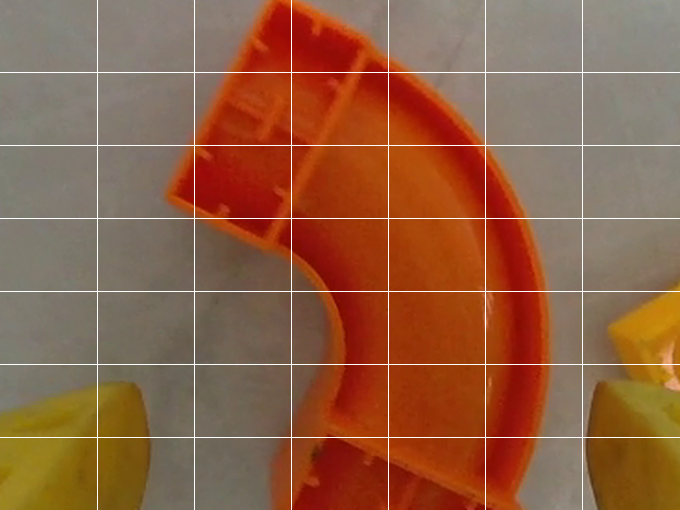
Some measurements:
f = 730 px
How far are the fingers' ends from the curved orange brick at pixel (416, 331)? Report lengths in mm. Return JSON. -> {"value_mm": 16}
